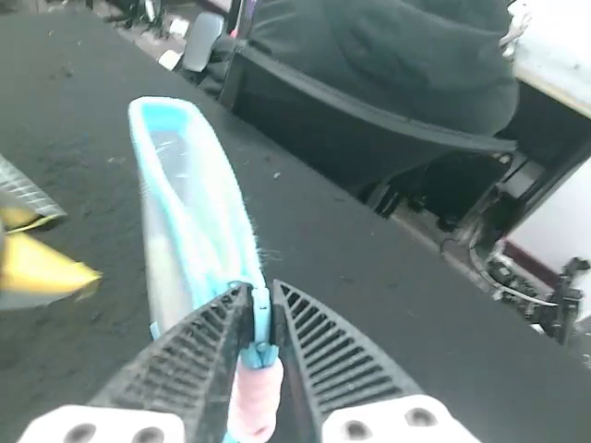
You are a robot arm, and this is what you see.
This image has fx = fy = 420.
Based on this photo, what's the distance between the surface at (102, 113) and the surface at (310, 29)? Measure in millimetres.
About 287 mm

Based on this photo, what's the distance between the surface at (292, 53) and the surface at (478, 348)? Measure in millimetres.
About 431 mm

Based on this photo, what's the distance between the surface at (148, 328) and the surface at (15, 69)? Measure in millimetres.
About 374 mm

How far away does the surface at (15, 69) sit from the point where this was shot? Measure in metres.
About 0.496 m

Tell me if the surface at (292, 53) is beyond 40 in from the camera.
No

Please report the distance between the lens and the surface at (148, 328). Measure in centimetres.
About 33.8 cm

